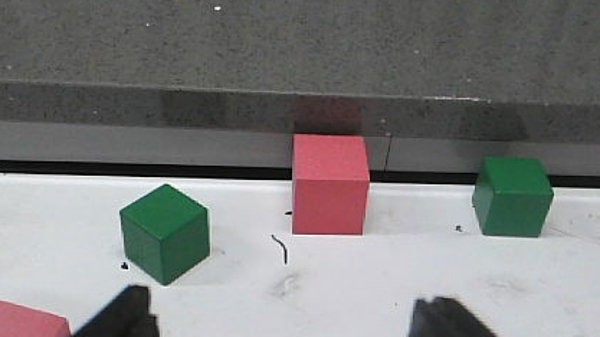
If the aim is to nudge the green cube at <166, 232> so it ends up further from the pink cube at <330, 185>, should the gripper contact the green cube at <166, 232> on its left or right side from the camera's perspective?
right
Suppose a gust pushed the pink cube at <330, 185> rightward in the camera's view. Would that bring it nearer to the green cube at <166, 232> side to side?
no
